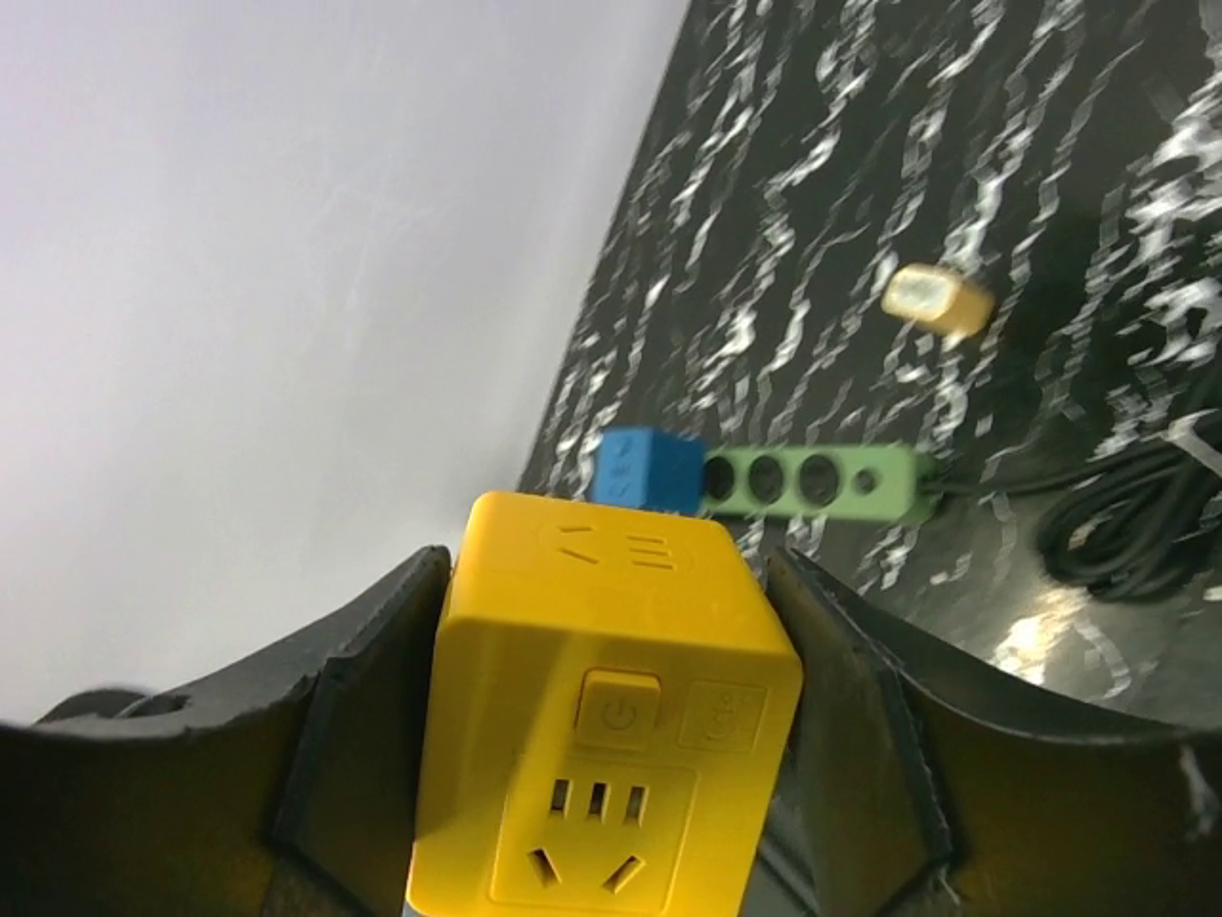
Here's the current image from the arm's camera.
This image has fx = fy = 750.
The green power strip — how wide is it in reality? Reply in plain English.
Answer: Best guess: 45 mm.
In terms of distance to the camera, which is greater: the yellow plug at (617, 669) or the round button at (766, 478)? Reply in plain English.
Answer: I'd go with the round button.
